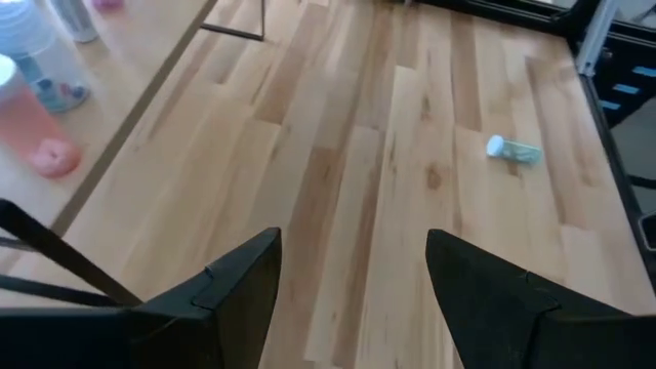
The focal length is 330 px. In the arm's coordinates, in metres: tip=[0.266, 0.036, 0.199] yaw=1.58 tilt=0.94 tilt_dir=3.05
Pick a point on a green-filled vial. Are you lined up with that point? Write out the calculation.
Green-filled vial: at (506, 149)
Where the gripper would land if lowered vertically: (310, 346)
Gap right in the image ≈ 0.245 m
Gap up in the image ≈ 0.232 m
Image right, in the arm's axes = (cos(yaw), sin(yaw)) = (cos(1.58), sin(1.58)) = (-0.009, 1.000)
Image up, in the arm's axes = (-sin(yaw), cos(yaw)) = (-1.000, -0.009)
Move = gap right × image right + gap up × image up = 0.245 × (-0.009, 1.000) + 0.232 × (-1.000, -0.009) = (-0.234, 0.243) m
Goal = tip + move = (0.266, 0.036) + (-0.234, 0.243) = (0.032, 0.279) m
Distance to move = √((-0.234)² + 0.243²) = 0.337 m
Lined up (within 0.02 m)? 0.337 ≥ 0.02, so no
